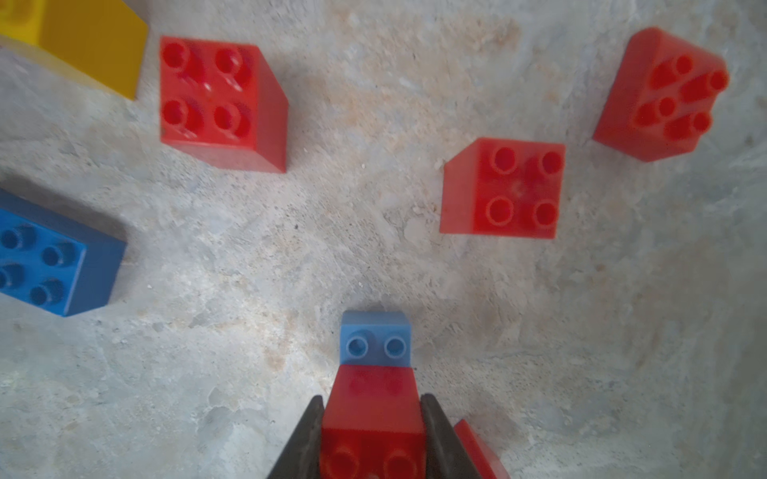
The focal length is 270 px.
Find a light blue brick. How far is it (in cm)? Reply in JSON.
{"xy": [376, 338], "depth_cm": 11.3}
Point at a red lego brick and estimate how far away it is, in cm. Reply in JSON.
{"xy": [372, 394], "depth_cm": 9.4}
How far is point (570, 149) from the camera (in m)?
0.130
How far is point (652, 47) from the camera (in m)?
0.113
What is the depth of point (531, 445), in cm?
14.4
